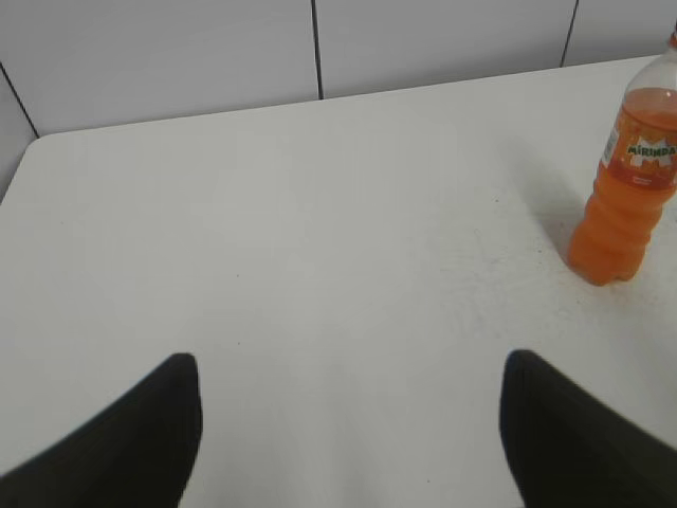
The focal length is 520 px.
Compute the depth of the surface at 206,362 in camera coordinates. 442 mm.
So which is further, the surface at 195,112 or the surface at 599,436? The surface at 195,112.
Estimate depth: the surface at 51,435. 402 mm.
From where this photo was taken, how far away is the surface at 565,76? 761 mm.
